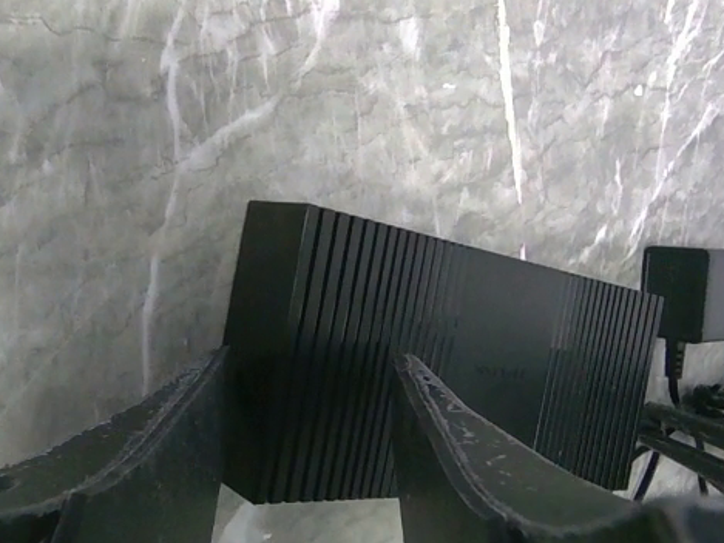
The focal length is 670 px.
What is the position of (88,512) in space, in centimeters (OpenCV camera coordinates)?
(-2.9, 2.5, 6.8)

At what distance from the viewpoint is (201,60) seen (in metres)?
0.153

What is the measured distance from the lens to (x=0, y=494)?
0.226 feet

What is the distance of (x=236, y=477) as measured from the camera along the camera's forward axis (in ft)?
0.475

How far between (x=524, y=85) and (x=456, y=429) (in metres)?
0.148

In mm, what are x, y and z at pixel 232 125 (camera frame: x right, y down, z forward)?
(-31, -35, 159)

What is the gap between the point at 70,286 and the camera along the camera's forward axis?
140 mm

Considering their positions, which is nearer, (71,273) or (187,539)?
(187,539)

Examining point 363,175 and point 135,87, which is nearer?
point 135,87

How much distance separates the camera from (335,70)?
0.174 m

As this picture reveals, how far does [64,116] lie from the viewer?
137 millimetres

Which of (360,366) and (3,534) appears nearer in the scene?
(3,534)

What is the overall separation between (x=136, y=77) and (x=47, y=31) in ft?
0.064

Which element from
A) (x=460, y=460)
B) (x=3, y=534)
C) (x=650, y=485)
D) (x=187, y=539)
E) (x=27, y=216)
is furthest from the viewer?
(x=650, y=485)

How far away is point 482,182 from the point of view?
8.17 inches

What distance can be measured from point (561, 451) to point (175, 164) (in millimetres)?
135

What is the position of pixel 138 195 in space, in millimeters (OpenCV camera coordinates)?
(-50, -17, 147)

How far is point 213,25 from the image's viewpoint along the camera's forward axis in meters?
0.154

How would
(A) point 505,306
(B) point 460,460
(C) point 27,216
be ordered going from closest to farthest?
(B) point 460,460 → (C) point 27,216 → (A) point 505,306

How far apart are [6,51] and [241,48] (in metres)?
0.052

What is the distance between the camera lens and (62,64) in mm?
136

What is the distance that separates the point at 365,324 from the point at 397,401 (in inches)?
0.80

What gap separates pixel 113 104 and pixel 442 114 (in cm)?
9.5
